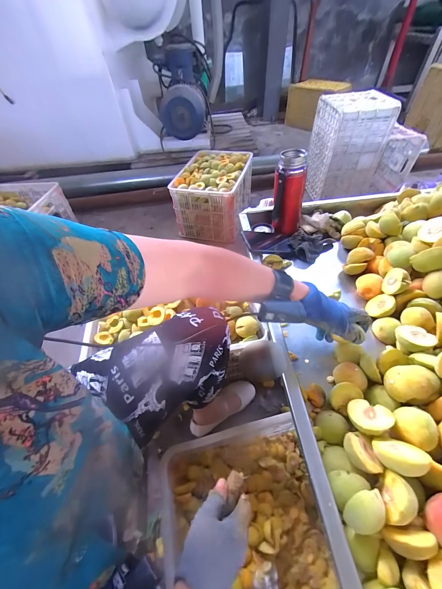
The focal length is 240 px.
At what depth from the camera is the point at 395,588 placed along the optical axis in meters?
0.27

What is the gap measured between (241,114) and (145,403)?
2610 mm

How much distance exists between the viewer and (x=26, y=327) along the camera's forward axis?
0.18 meters

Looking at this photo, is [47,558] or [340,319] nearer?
[47,558]

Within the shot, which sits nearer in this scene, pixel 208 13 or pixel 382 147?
pixel 382 147

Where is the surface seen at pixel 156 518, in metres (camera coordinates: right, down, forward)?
(-0.169, 0.589, 0.622)

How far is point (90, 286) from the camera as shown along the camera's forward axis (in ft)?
0.70

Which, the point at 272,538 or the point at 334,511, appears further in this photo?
the point at 272,538

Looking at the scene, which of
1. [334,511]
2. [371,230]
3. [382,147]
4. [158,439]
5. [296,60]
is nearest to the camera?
[334,511]

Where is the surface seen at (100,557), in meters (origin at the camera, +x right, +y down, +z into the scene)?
(-0.139, 0.302, 0.270)

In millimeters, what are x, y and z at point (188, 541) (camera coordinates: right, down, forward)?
(-41, 307, 293)

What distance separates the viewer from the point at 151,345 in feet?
1.45

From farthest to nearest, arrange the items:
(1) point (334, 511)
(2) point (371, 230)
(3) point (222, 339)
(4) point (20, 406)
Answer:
(2) point (371, 230) > (3) point (222, 339) > (1) point (334, 511) > (4) point (20, 406)

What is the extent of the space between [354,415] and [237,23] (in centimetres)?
225.3

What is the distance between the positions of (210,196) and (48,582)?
121.4 centimetres

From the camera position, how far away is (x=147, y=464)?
701 mm

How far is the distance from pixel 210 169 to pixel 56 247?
4.094 ft

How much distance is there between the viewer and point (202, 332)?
1.433 ft

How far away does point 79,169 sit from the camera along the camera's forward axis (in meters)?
1.98

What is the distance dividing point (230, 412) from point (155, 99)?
2655mm

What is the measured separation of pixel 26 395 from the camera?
0.581 ft

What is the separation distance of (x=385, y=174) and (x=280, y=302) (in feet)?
5.62

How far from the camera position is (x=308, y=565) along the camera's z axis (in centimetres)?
45.9
